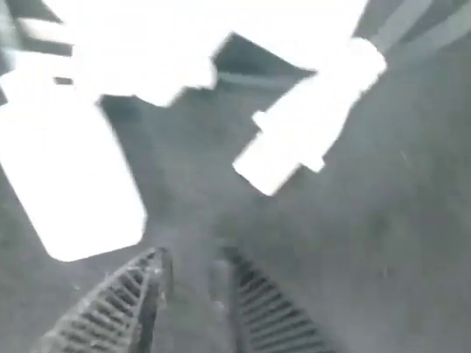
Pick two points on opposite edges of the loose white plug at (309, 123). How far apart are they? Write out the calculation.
Actual span ≈ 5.7 cm
Edges: (242, 176), (385, 66)
Span in the image = √((385 - 242)² + (176 - 66)²) = 180 px
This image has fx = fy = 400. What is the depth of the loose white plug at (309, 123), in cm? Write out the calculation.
Depth = focal length × actual span / span in the image = 400 × 5.7 / 180 = 12.7 cm
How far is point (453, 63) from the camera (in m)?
0.129
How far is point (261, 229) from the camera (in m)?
0.149
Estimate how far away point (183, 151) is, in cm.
13.8
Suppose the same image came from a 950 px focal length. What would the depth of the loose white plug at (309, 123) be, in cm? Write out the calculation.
Depth = focal length × actual span / span in the image = 950 × 5.7 / 180 = 30.1 cm
